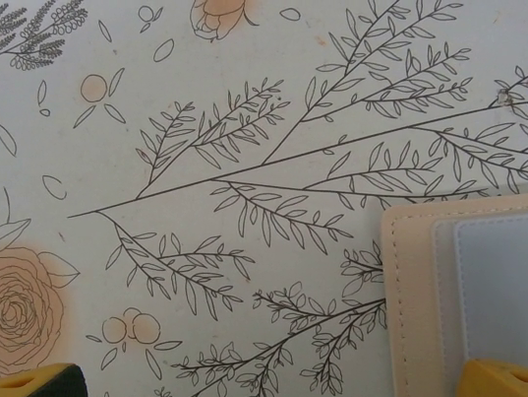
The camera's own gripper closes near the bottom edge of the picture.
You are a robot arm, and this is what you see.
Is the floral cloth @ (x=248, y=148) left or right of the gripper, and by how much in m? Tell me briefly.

That's 0.007 metres to the left.

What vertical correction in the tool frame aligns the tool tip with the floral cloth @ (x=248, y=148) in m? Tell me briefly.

Jog 0.046 metres up.

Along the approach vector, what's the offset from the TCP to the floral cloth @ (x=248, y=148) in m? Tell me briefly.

0.044 metres from the fingertips.

